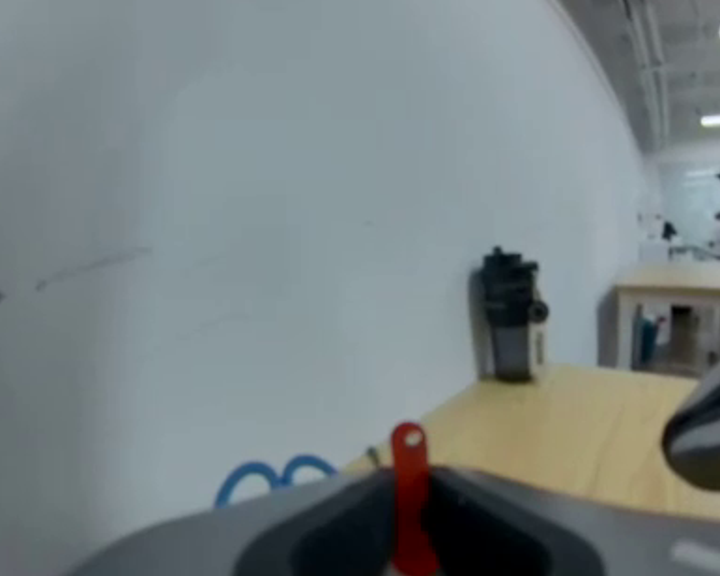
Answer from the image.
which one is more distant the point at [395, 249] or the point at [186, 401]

Probably the point at [395, 249].

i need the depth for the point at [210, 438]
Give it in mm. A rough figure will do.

Somewhere near 205 mm.

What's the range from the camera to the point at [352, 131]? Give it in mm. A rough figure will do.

Roughly 293 mm from the viewpoint.

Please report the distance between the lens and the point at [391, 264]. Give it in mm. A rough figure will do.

Estimated at 317 mm.

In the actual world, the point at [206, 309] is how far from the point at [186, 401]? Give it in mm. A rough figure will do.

Best guess: 74 mm.

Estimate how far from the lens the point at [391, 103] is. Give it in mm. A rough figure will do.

It's about 323 mm away.

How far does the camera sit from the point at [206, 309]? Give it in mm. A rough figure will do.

215 mm, roughly.

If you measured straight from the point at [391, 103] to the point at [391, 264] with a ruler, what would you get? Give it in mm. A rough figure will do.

Somewhere around 202 mm.

